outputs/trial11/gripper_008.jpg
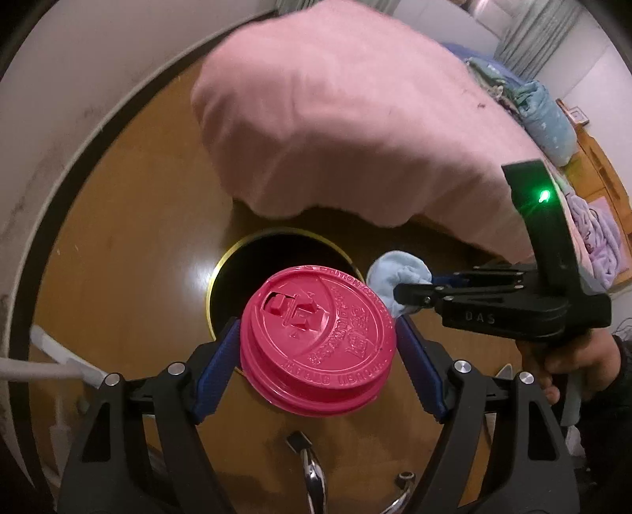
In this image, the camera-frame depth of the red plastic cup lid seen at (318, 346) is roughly 0.10 m.
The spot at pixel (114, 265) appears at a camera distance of 0.47 m.
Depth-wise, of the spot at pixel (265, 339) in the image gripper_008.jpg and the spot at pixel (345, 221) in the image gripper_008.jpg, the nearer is the spot at pixel (265, 339) in the image gripper_008.jpg.
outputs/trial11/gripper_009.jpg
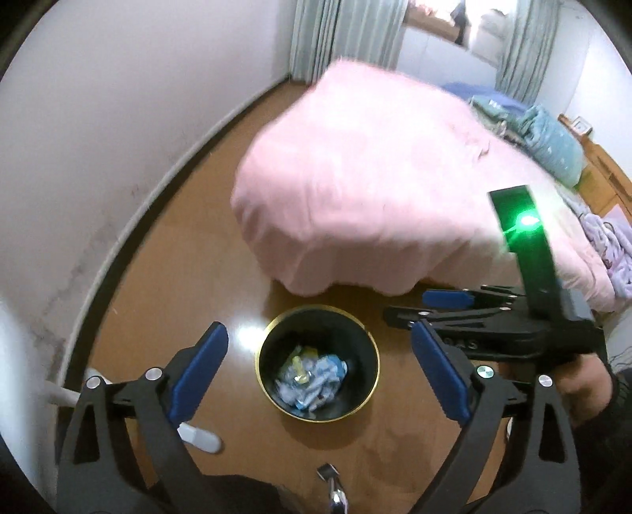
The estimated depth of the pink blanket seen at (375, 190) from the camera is 0.49 m.
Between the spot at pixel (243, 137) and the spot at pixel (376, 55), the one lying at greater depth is the spot at pixel (376, 55).
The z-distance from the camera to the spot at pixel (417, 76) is 1.90 m.
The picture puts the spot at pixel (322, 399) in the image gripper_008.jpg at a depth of 0.09 m.
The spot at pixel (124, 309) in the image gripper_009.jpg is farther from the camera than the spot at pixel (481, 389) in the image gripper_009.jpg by 0.58 m.
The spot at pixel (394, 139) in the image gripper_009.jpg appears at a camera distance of 0.66 m.
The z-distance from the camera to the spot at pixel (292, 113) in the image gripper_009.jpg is 0.65 m.
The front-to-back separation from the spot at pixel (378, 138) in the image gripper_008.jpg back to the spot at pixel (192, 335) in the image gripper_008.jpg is 0.19 m.
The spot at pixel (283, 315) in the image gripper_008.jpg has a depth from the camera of 0.11 m.
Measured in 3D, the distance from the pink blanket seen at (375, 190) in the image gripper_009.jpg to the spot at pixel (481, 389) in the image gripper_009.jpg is 0.47 m.
